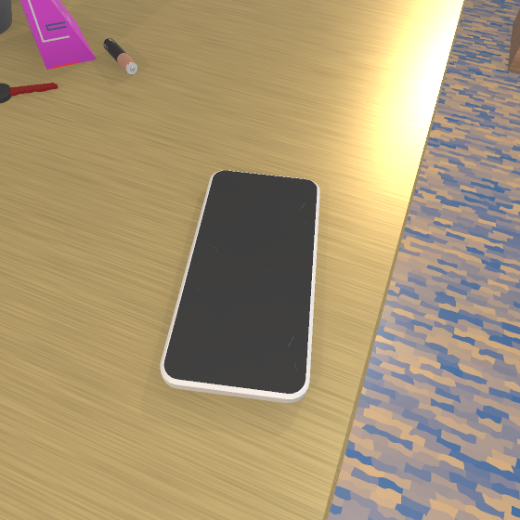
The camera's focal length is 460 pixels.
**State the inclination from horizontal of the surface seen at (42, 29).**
Roughly 90°

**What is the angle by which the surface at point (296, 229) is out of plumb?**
Roughly 90°

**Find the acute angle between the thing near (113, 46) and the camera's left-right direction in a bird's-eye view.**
Roughly 55°

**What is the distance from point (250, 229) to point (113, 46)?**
Roughly 223 mm

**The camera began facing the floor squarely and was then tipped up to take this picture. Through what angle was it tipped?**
Roughly 37°

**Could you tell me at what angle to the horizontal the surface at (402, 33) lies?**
Roughly 0°

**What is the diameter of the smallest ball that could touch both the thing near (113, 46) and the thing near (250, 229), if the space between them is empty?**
Roughly 139 mm

